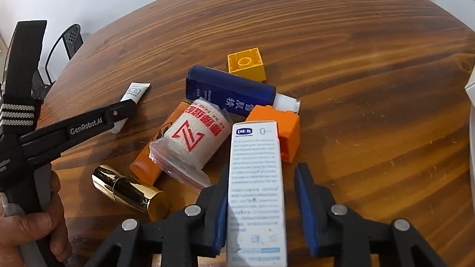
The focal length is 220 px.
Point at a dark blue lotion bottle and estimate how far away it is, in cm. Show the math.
Location: (234, 92)
Edge pixels: (186, 80), (298, 111)
Size in the image = √((298 − 186)² + (111 − 80)²) = 116 px
Real size ≈ 8.5 cm
Distance from the camera = focal length × real size / size in the image = 220 × 8.5 / 116 = 16.1 cm
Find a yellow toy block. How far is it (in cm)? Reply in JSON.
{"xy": [246, 64], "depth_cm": 19.4}
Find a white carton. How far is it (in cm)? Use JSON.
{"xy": [256, 241], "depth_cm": 7.4}
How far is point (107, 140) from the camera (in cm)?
19.1
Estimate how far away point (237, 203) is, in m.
0.085
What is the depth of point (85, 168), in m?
0.170
